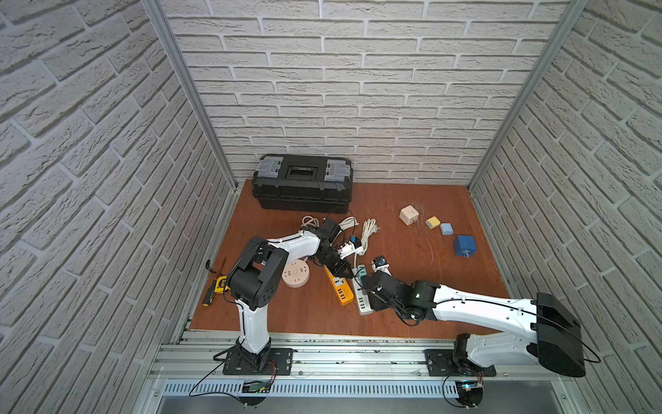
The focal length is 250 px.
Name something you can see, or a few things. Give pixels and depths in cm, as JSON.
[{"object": "dark blue adapter plug", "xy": [464, 246], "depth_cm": 96.3}, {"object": "yellow charger plug", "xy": [432, 223], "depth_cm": 107.3}, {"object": "black plastic toolbox", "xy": [299, 184], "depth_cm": 99.8}, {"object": "aluminium rail frame", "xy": [334, 372], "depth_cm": 74.7}]
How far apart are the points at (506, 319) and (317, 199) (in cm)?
73.4
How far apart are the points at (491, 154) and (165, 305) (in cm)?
136.5
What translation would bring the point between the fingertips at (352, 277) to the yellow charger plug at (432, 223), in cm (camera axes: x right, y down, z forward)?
35.1, -18.4, 17.9
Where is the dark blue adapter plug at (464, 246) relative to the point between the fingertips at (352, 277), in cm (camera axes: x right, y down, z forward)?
43.6, -10.0, 6.9
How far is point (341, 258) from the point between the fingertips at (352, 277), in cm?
10.5
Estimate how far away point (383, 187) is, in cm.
123.0
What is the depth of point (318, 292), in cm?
89.6
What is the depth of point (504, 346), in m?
0.546
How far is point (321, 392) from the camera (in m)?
0.714
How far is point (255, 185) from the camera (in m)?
1.017
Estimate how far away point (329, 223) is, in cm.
81.6
